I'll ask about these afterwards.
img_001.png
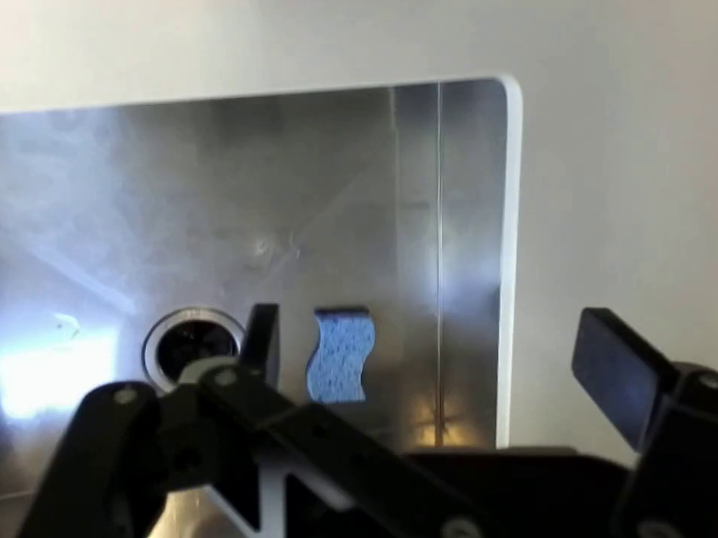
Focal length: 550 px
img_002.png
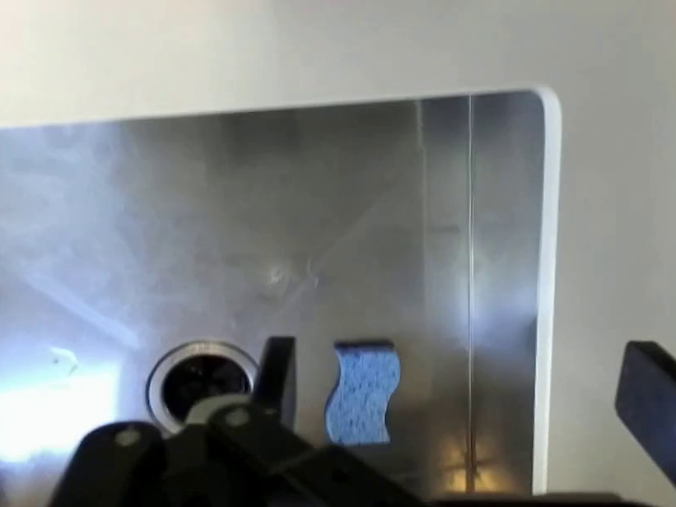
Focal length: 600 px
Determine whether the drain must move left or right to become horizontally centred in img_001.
right
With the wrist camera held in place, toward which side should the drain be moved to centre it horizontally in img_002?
right
